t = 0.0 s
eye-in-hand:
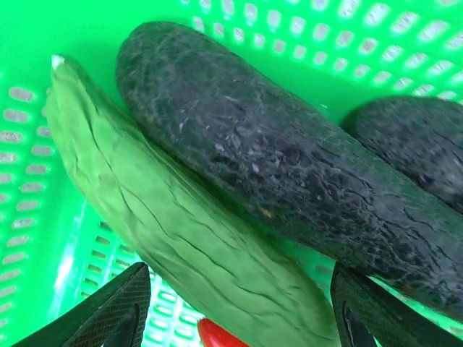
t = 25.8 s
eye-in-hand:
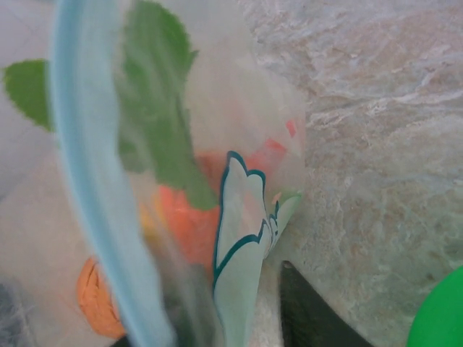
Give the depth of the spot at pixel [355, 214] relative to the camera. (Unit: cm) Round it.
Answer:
About 25 centimeters
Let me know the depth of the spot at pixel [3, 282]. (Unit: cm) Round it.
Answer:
About 39 centimeters
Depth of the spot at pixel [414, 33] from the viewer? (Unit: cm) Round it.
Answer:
About 32 centimeters
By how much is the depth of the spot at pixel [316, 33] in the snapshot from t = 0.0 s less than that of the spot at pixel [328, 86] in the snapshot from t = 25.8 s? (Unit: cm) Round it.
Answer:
25 centimeters
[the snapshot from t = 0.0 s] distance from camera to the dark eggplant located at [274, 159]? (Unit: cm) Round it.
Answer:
About 7 centimeters
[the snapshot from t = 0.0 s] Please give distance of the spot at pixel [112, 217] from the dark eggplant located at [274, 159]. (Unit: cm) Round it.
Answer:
About 5 centimeters
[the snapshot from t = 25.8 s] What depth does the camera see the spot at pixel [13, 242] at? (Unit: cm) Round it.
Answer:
About 42 centimeters
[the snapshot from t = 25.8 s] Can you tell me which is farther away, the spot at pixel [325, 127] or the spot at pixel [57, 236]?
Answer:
The spot at pixel [57, 236]
